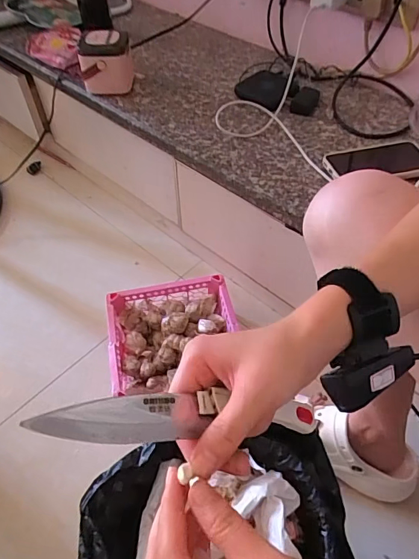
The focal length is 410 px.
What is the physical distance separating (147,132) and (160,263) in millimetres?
306

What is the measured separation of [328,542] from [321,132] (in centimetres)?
62.0

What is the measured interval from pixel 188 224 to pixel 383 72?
1.579ft

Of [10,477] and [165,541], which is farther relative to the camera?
[10,477]

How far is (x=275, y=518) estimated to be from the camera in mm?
401

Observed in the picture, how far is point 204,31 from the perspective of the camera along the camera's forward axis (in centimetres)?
103.0

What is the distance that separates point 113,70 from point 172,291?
43.3 centimetres

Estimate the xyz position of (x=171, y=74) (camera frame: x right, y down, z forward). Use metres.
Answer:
(-0.080, -0.433, 0.870)

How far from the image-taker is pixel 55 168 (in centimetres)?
119.2

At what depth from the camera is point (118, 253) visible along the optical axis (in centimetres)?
98.0

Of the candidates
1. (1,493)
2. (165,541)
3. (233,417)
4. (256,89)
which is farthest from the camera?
(256,89)

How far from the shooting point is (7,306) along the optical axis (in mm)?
888

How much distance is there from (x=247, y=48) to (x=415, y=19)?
0.39 meters

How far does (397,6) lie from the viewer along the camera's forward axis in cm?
70.6

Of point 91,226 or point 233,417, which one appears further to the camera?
point 91,226

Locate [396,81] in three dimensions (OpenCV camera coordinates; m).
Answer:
(0.360, -0.381, 0.790)

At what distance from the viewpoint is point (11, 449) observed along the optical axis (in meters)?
0.71

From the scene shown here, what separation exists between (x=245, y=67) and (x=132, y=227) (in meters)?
0.45

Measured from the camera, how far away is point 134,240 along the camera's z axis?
1.01 m

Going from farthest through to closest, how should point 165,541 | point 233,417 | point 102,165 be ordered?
point 102,165, point 233,417, point 165,541

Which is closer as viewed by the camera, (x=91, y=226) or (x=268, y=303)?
(x=268, y=303)

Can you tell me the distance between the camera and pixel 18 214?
1.06m

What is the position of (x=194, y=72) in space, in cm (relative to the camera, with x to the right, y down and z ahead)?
(-3.2, -44.6, 88.6)
